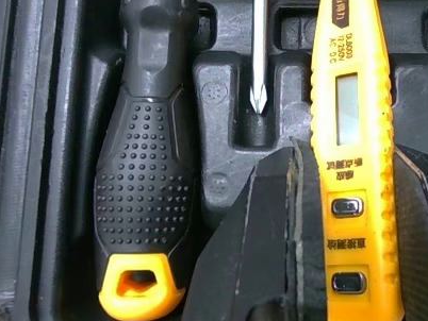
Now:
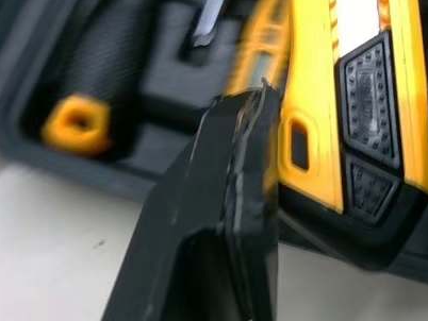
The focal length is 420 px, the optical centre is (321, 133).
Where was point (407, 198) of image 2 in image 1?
moved
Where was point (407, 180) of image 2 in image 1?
moved
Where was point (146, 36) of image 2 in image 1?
[187, 127]
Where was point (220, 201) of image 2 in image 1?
on the gripper
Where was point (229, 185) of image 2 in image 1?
on the gripper
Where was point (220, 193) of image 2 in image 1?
on the gripper
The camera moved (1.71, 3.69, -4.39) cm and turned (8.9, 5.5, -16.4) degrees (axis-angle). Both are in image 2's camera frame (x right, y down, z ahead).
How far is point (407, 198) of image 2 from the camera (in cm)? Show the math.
In image 1: it moved, so can't triangulate
Depth by eye ≈ 8.7 cm
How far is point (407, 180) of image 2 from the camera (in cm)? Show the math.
In image 1: it moved, so can't triangulate
Depth by eye ≈ 8.8 cm
